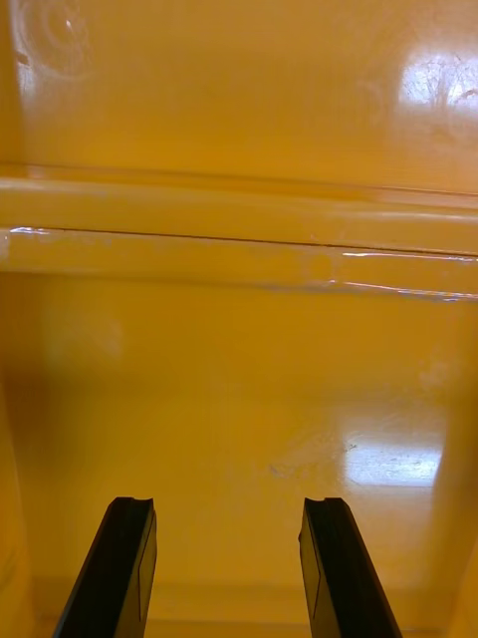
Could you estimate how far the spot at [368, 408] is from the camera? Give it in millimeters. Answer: The spot at [368, 408] sits about 226 millimeters away.
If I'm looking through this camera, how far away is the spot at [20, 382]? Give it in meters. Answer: I'd say 0.217 meters.
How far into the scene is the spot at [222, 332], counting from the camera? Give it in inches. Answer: The spot at [222, 332] sits about 8.2 inches away.
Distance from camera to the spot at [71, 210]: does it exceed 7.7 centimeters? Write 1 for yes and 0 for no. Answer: 1
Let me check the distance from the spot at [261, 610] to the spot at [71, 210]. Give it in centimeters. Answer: Straight line: 30.0 centimeters.
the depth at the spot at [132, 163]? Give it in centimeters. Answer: Around 18.0 centimeters.
